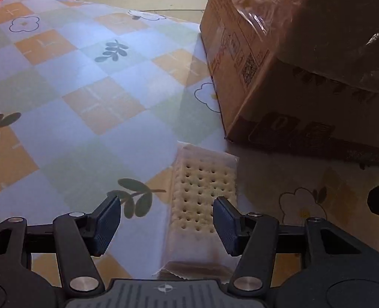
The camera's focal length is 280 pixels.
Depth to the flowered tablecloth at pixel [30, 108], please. I'd say 21.1 centimeters.
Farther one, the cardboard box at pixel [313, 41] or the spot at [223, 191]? Probably the spot at [223, 191].
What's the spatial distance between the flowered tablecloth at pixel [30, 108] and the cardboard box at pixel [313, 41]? Estimated: 22.9 centimeters.
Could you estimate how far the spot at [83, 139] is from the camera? Maybe 21.1 centimeters.
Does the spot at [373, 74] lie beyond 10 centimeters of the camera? yep
